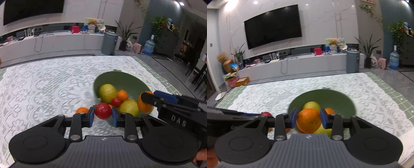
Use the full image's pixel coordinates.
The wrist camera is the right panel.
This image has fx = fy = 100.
Answer this for the image: the wall television at <273, 30> closer to the camera than the green bowl at <330, 98>?
no
Which one is more distant from the lens: the long white cabinet at <297, 64> or the grey bin at <352, 61>?
the long white cabinet
Estimate how far from the lens the spot at pixel <280, 32> is. Roughly is fine.
1.6 m
How much distance separates the camera from the spot at pixel <279, 26>? Roughly is fine.
1.5 m
